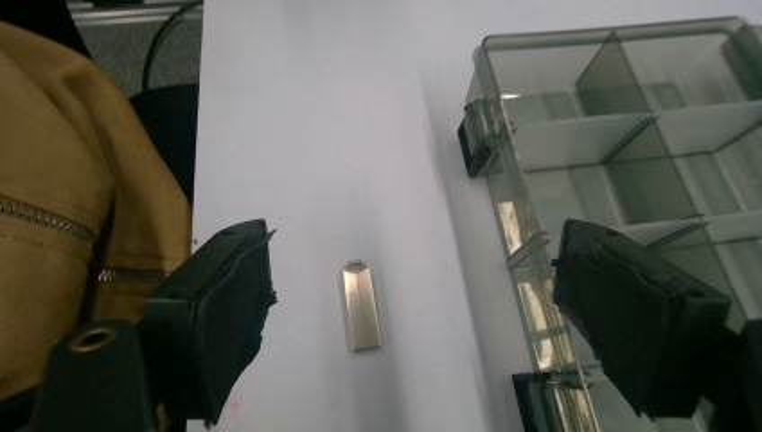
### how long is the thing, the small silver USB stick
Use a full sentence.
Measured end to end, the small silver USB stick is approximately 3.6 cm.

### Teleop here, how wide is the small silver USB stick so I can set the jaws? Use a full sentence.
To fit around the small silver USB stick, the fingers should spread 1.4 cm.

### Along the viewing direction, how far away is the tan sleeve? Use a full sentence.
Along the camera's viewing axis, the tan sleeve is 17.7 cm out.

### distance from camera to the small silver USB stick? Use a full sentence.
The distance between the camera and the small silver USB stick comes out to 16.7 cm.

